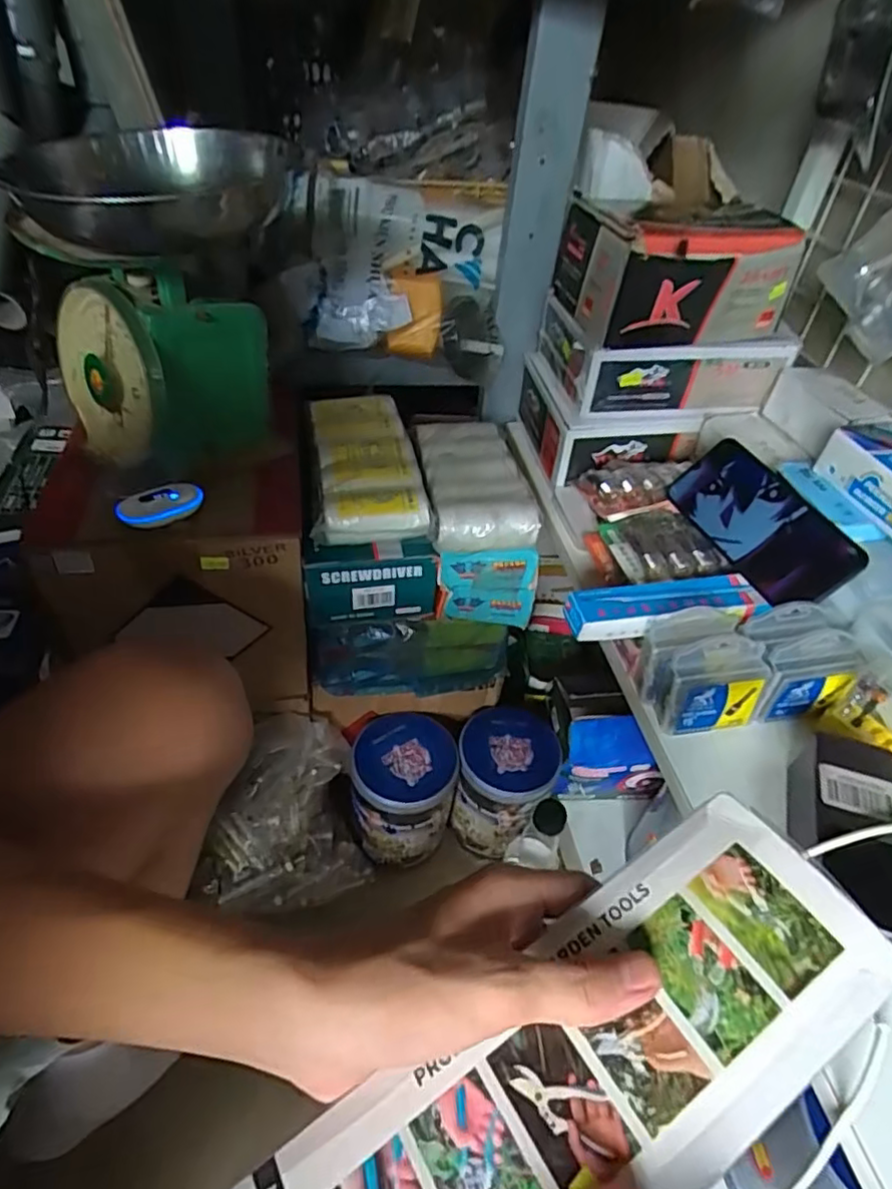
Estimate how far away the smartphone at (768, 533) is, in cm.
53.5
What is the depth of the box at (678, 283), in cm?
62.4
